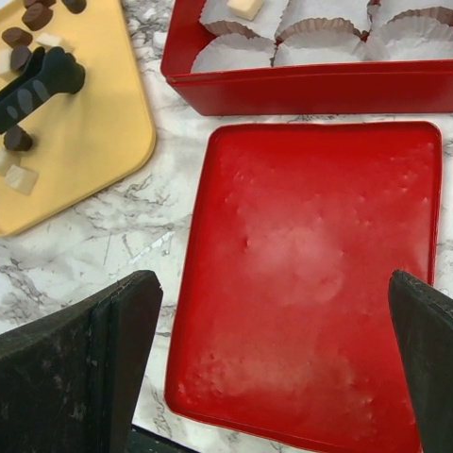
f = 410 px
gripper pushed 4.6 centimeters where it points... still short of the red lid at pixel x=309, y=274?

yes

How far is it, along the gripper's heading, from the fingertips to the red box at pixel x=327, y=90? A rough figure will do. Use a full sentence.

To be level with the red box at pixel x=327, y=90, the gripper must still advance 8 inches.

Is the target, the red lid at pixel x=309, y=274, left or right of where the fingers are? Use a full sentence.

With the gripper as reference, the red lid at pixel x=309, y=274 sits to the right.

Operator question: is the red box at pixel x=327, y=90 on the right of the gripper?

yes

